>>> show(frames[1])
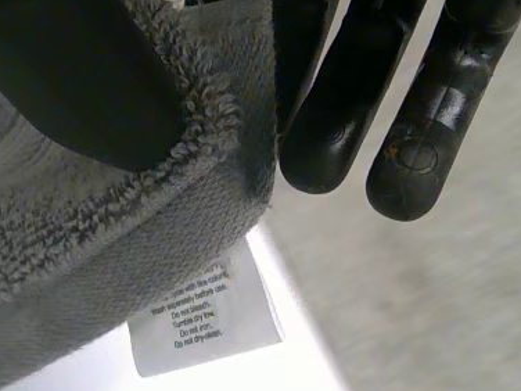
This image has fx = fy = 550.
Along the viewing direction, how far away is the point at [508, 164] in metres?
0.625 m.
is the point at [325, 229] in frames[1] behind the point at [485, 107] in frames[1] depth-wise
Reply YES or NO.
YES.
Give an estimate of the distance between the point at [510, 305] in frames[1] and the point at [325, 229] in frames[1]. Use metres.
0.237 m.
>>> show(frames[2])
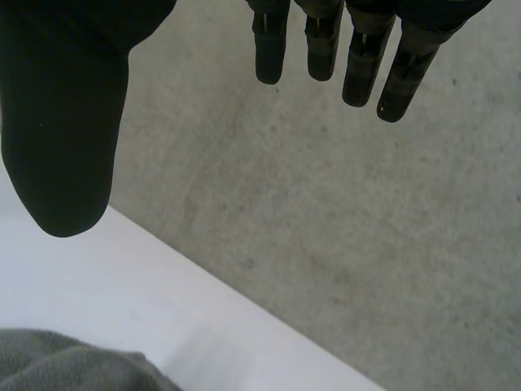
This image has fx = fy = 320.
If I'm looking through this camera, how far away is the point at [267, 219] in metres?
0.694 m.
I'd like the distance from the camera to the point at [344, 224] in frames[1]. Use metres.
0.714 m.
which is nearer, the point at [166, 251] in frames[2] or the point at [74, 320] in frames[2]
The point at [74, 320] in frames[2].
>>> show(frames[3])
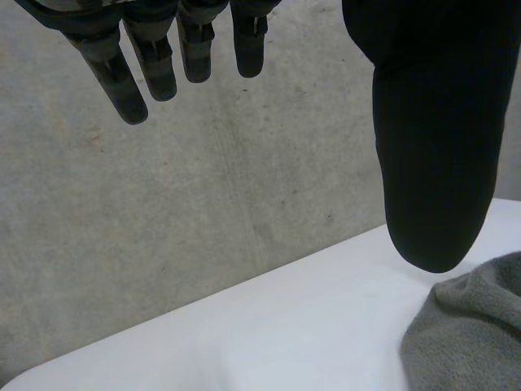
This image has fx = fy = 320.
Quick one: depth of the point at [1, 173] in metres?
0.578 m.
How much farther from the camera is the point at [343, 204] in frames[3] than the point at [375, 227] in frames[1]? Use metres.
0.131 m.
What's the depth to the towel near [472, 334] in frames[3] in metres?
0.372 m.
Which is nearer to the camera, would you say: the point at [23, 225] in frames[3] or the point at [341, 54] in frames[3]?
The point at [23, 225] in frames[3].
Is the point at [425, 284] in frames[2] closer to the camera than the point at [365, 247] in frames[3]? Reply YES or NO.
YES.
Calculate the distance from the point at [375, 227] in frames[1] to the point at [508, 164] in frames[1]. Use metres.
0.169 m.
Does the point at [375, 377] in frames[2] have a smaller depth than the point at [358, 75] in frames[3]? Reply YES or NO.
YES.
